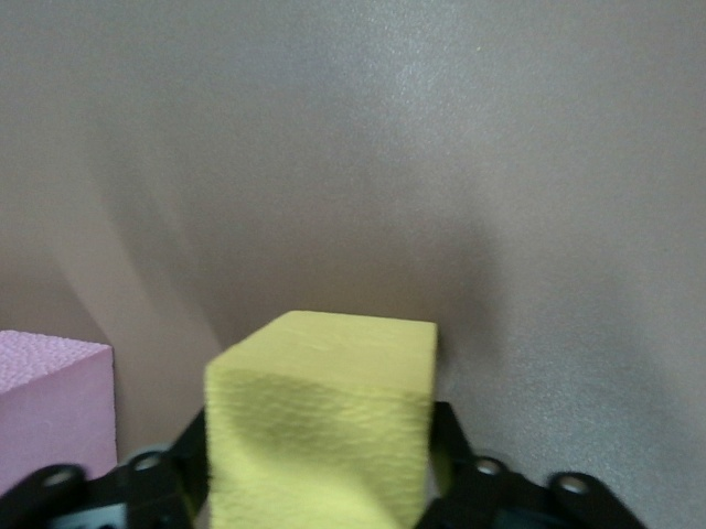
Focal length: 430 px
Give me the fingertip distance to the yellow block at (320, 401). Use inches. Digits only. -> 2.6
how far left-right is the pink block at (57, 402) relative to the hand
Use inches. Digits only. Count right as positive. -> -4.3
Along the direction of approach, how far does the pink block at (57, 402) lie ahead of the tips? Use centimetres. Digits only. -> 0.5
